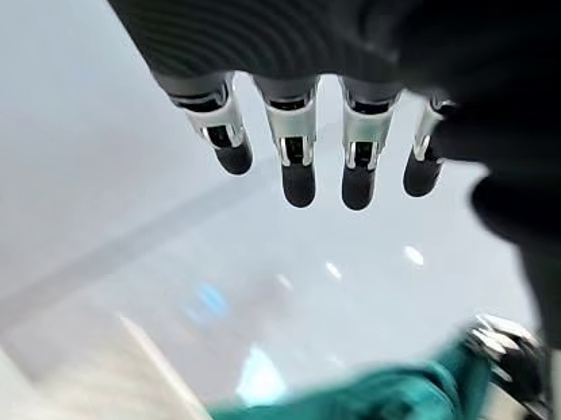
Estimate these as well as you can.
farther target (the spot at (120, 219), the spot at (180, 37)) ... spot at (120, 219)
